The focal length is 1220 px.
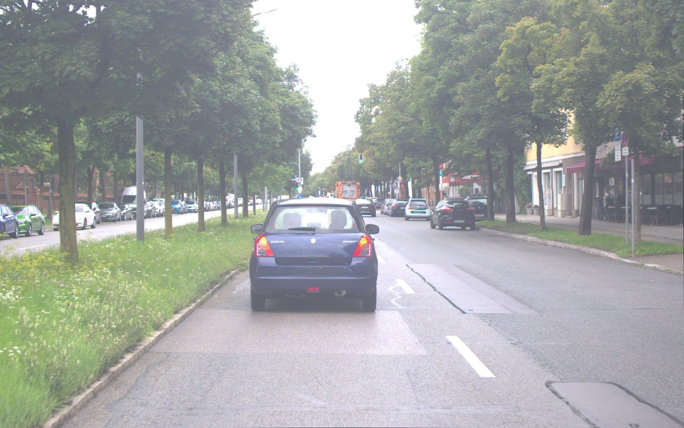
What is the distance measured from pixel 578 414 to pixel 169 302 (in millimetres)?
6403

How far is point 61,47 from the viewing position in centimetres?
1835

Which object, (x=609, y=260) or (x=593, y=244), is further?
(x=593, y=244)

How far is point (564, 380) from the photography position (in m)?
10.4

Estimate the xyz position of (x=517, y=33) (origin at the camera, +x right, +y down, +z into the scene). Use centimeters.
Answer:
(672, -662, 4618)

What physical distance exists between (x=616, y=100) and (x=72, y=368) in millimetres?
25003

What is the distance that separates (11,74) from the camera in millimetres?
22654

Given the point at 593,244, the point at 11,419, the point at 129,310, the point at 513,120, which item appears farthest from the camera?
the point at 513,120

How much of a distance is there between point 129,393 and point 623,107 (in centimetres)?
2467

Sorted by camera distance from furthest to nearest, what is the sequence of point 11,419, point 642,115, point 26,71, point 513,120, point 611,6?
point 513,120, point 611,6, point 642,115, point 26,71, point 11,419

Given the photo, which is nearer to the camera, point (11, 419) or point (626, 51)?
point (11, 419)

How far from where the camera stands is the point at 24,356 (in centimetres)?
823

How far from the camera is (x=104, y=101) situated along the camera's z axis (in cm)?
2257

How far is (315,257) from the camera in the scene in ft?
49.4

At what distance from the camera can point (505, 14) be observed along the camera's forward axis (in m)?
47.1

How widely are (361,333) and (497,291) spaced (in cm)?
636

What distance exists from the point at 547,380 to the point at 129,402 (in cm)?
350

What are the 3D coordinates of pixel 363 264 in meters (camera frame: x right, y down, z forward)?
(0.29, 0.68, 15.07)

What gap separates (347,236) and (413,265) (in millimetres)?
11467

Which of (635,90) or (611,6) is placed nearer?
(635,90)

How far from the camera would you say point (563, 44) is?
4086cm

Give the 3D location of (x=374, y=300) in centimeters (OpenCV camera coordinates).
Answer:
(44, 112, 1526)

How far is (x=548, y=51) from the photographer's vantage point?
41200 millimetres
